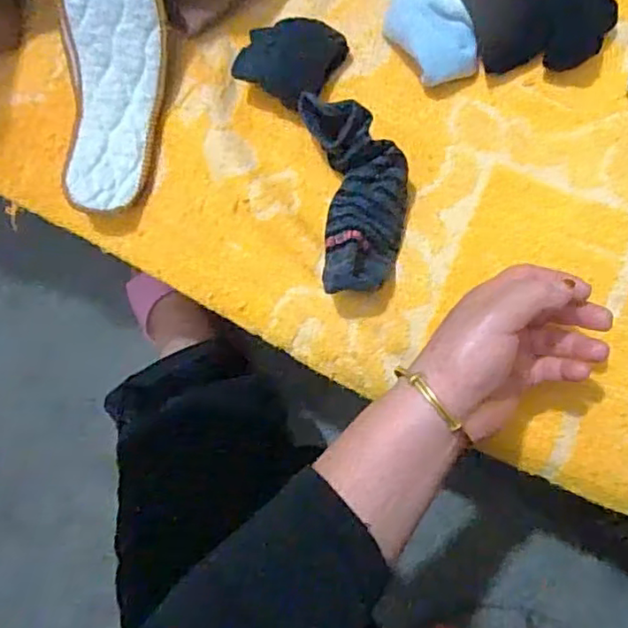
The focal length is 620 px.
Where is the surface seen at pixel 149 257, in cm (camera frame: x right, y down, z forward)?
(-12.2, -4.4, 50.4)

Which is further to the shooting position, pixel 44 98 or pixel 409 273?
pixel 44 98

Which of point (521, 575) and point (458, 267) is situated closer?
point (458, 267)

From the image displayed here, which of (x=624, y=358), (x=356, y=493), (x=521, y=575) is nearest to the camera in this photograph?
(x=356, y=493)

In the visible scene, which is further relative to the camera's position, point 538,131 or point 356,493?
point 538,131

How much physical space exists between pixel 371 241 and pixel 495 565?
0.51m

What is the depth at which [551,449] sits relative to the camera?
0.44 metres

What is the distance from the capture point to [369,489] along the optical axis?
0.32 metres

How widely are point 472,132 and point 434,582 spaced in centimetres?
53.8

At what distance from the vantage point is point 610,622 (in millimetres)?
702

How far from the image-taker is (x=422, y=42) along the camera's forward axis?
1.456 feet

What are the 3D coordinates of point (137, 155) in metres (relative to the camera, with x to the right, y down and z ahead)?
(-0.129, -0.121, 0.495)

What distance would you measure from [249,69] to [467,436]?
1.041 feet

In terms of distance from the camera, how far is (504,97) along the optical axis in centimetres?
45.7

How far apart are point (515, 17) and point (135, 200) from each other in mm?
318

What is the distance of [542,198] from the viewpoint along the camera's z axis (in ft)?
1.46

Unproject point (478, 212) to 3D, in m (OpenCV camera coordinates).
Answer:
(0.127, -0.077, 0.453)

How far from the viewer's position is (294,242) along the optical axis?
18.27 inches

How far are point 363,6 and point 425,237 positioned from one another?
0.653ft

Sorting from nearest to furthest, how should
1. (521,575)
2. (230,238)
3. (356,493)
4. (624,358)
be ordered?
(356,493)
(624,358)
(230,238)
(521,575)

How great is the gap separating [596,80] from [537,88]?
5.0 centimetres

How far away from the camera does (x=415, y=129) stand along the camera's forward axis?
465 mm

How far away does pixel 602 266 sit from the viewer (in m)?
0.43
